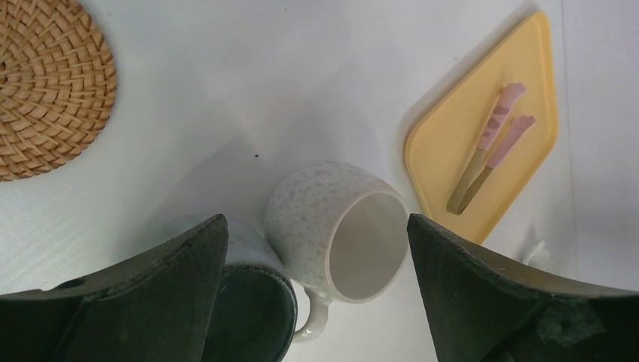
> Which direction, right or left, gets the yellow board at pixel (444,135) over to the cork coaster at pixel (56,58)? Answer in JSON.
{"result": "left"}
> For a robot that picked up the yellow board at pixel (444,135), which way would it carry it to reach the speckled white mug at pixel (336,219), left or right in the frame? Answer in JSON.
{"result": "left"}
> Tell me whether the yellow board at pixel (444,135) has to head closer to the camera or farther from the camera to reach the cork coaster at pixel (56,58). Answer in JSON.
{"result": "closer"}
